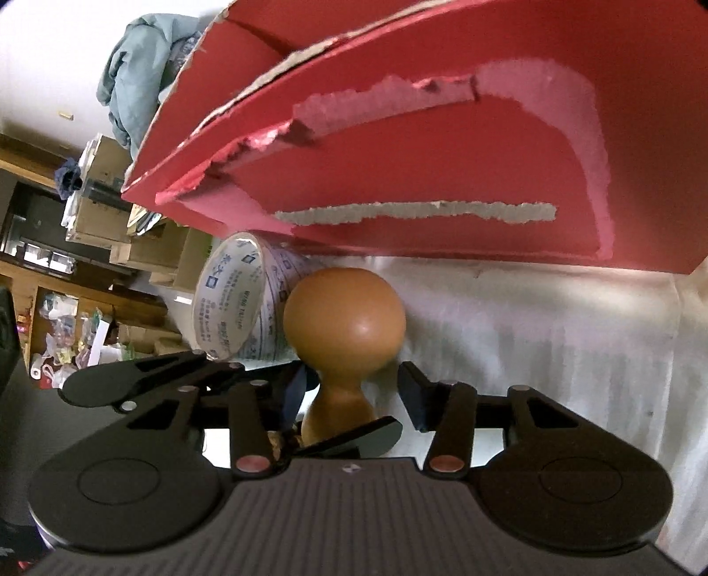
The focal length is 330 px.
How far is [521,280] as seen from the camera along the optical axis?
0.145 metres

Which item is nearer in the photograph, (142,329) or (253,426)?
(253,426)

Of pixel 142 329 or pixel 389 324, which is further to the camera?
pixel 142 329

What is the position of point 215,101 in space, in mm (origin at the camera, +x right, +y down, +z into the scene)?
(-109, -148, 215)

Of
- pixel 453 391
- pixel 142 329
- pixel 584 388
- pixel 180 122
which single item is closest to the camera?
pixel 453 391

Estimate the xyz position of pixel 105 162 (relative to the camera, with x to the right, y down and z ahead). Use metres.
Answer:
(-0.828, -0.420, 0.817)

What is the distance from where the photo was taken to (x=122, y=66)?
403 mm

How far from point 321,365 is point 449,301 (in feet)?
0.266

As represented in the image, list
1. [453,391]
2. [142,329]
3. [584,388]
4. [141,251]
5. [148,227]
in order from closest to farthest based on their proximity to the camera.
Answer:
[453,391], [584,388], [148,227], [141,251], [142,329]

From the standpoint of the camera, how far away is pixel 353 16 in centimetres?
17.9

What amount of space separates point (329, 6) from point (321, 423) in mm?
259

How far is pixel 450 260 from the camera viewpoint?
0.171m

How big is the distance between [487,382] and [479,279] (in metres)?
0.052

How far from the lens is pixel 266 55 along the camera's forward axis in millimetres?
228

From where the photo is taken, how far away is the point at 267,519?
4.1 cm

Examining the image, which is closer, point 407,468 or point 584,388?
point 407,468

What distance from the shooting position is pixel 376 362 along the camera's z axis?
0.403 feet

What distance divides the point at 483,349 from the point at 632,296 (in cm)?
8.0

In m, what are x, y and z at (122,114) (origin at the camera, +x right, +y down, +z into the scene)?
(-0.445, -0.337, 0.456)

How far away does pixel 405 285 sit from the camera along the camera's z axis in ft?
0.613

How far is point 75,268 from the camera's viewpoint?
241.3 cm

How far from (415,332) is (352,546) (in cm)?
14.4

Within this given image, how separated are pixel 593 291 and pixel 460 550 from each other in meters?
0.133
